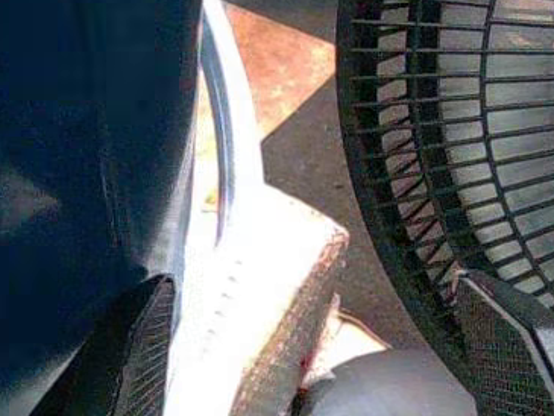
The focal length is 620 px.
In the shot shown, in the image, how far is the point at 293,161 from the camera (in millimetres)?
785

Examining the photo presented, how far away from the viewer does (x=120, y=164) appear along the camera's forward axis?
0.308 ft

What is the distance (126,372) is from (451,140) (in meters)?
0.189

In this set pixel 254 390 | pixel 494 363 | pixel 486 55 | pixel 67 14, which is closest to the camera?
pixel 67 14

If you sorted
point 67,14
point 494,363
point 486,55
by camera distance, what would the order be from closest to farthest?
point 67,14 < point 494,363 < point 486,55

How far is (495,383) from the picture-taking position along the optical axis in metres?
0.097

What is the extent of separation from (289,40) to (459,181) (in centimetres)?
77.2

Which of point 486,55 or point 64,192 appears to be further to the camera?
point 486,55

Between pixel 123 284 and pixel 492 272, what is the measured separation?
0.181 m

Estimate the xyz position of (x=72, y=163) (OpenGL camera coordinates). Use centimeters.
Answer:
(-2.9, 0.6, -8.6)

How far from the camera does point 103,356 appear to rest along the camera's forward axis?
0.084 metres

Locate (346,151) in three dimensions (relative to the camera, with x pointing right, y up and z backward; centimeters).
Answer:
(2.8, 2.3, -25.4)

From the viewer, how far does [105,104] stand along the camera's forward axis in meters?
0.085

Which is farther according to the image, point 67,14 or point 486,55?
point 486,55

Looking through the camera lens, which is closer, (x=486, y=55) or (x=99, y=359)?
(x=99, y=359)

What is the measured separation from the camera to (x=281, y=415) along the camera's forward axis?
1.719 feet

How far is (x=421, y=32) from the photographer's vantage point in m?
0.235

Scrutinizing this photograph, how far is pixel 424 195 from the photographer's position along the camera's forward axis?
25.4 cm

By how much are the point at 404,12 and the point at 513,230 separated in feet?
0.307

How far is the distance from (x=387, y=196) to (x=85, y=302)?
0.576 ft

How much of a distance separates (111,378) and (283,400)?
1.468ft

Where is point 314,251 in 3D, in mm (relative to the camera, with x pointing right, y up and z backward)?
(28, -33, -465)

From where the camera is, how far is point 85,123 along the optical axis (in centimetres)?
8.4
